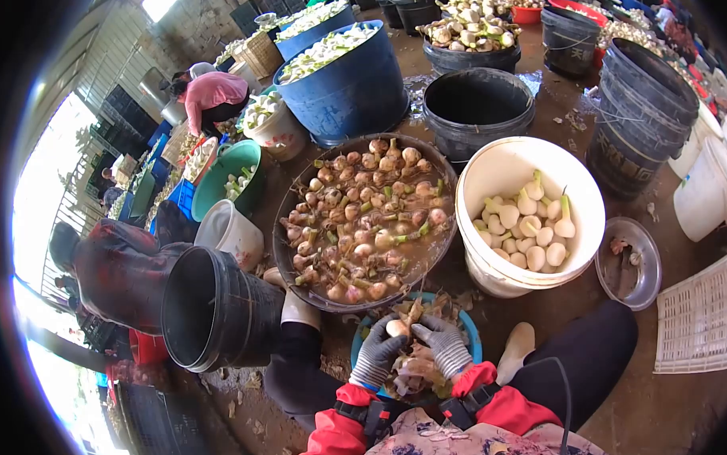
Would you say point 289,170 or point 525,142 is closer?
point 525,142

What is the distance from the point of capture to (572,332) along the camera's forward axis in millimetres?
491

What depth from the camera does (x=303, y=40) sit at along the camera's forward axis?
1.18 m

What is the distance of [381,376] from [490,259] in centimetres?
29.5

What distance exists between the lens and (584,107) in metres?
0.77

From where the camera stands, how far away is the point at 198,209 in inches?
51.98

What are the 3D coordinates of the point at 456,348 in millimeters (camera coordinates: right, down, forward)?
(155, 208, 367)

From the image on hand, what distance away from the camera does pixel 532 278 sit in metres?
0.34

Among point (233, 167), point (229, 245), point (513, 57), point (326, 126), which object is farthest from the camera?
point (233, 167)

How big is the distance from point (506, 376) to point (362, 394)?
342mm

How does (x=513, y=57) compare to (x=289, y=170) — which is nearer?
(x=513, y=57)

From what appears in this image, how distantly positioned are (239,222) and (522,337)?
108.4 cm

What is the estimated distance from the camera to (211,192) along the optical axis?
1423 millimetres

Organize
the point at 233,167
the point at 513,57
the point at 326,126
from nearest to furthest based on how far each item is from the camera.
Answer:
1. the point at 513,57
2. the point at 326,126
3. the point at 233,167

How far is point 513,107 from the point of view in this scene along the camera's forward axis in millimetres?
648

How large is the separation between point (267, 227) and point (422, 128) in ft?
3.04

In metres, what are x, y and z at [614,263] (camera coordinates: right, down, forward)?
(0.876, 0.125, 0.521)

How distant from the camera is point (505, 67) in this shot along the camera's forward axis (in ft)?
1.97

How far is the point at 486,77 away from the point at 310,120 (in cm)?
74.5

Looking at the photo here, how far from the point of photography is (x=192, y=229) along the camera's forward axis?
109.5 cm

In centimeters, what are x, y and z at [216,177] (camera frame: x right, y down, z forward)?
(-100.5, -33.8, 144.3)

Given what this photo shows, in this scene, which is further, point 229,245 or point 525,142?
point 229,245

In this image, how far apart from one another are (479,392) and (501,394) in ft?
0.12
